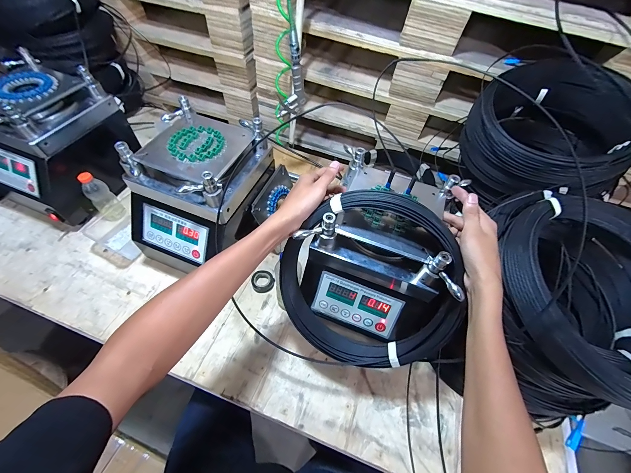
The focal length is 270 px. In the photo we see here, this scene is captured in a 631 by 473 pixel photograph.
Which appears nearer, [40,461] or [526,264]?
[40,461]

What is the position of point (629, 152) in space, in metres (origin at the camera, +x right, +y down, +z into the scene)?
(0.553, -0.148, 0.471)

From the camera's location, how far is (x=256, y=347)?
58.0cm

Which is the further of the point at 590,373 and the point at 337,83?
the point at 337,83

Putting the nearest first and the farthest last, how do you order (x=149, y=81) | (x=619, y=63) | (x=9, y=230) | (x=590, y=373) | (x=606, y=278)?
(x=590, y=373), (x=606, y=278), (x=619, y=63), (x=9, y=230), (x=149, y=81)

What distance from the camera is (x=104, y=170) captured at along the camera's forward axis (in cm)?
77.1

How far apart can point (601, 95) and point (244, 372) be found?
92.9cm

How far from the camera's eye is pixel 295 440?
119.0 cm

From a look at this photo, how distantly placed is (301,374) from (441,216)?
1.370ft

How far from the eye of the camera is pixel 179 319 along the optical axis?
317mm

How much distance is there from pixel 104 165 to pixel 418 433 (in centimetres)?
101.5

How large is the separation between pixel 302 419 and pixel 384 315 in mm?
260

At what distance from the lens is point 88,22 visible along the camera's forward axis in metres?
0.798

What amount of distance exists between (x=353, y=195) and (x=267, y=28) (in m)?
0.699

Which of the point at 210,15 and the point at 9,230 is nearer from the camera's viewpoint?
the point at 9,230

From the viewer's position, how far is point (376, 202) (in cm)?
40.0

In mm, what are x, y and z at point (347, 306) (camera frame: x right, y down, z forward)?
(60, 130, 497)

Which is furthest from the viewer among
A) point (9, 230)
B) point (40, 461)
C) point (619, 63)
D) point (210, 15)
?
point (210, 15)

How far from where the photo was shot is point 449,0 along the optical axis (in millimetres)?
610

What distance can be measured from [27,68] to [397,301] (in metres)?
1.015

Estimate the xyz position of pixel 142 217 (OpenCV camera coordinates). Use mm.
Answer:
(-364, -40, 564)

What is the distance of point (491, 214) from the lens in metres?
0.476

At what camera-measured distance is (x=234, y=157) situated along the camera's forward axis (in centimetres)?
50.9
